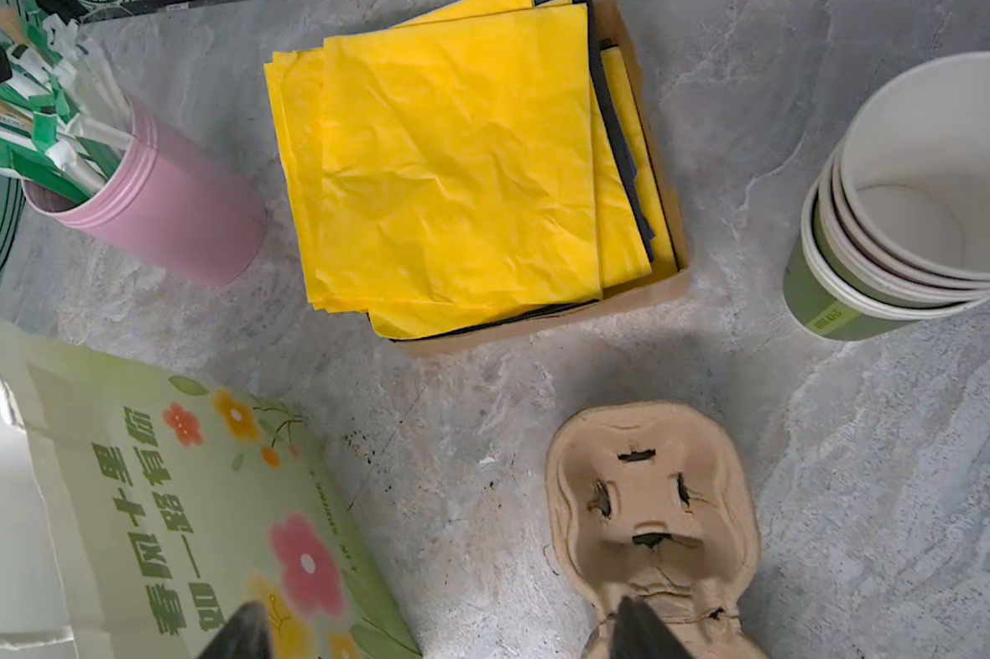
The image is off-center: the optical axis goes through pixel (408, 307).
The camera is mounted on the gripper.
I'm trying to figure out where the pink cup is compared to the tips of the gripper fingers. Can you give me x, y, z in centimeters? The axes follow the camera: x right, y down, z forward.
(-20.2, -12.3, 34.7)
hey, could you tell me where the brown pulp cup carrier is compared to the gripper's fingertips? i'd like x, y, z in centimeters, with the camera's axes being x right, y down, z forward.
(13.2, 6.9, 25.2)
